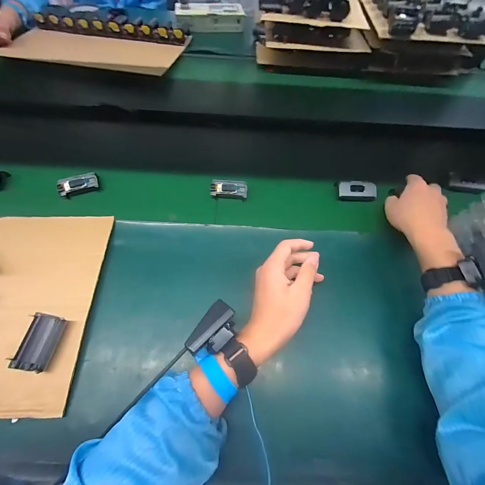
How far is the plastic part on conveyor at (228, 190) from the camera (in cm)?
49.3
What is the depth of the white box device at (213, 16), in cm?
85.0
